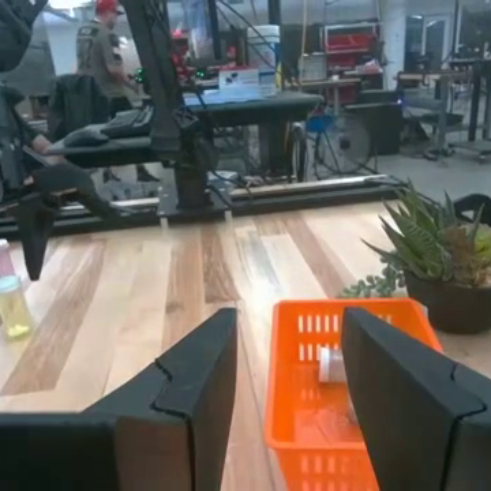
What's the forward offset of the white cap seen at (6, 284) from the fingertips along the tool axis?
A: 30.1cm
B: 21.3cm
Answer:
A
How far do I need to slide sideways to line up with the white cap seen at (6, 284)?
A: right by 25.2cm
B: left by 25.2cm
Answer:
B
